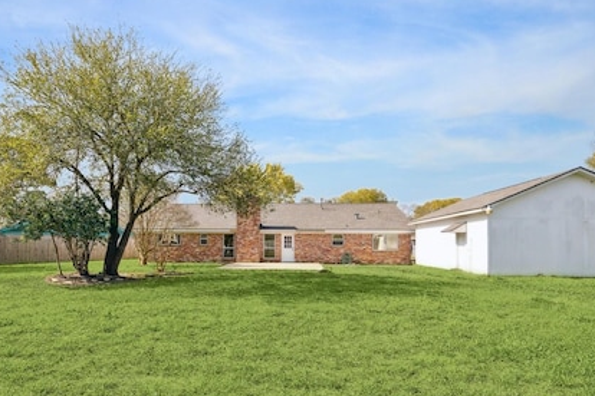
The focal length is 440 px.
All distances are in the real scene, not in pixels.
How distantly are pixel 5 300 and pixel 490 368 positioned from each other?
9.76 metres

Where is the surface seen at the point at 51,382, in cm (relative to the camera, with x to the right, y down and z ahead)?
(-278, 208, 468)

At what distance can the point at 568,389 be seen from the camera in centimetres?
480

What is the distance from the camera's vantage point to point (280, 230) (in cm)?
2815

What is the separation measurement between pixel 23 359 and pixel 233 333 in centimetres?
290

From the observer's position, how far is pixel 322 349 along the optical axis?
6105 millimetres

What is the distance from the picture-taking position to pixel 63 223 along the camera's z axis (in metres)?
13.0

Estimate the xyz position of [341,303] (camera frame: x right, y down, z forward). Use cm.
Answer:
(92, 228, 939)

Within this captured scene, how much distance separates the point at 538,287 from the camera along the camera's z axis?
13.8 metres

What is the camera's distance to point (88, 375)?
4.94 meters

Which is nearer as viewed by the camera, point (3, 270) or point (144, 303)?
point (144, 303)

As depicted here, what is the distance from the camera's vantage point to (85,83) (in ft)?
42.9

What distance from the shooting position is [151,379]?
4840 mm

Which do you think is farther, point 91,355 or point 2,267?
point 2,267

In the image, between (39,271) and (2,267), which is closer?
(39,271)

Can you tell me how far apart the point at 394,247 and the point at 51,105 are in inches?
830

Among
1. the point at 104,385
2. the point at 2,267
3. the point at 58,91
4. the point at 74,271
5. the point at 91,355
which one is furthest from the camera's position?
the point at 2,267

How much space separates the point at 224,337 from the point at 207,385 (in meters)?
1.87

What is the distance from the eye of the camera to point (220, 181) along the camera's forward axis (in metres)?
15.2

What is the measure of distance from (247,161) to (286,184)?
3549 cm

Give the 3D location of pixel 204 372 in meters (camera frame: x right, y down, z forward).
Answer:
(-1.12, 2.10, 5.09)

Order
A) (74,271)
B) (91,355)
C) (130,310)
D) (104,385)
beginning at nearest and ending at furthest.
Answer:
(104,385) < (91,355) < (130,310) < (74,271)

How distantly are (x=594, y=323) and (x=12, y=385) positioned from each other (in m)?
8.92
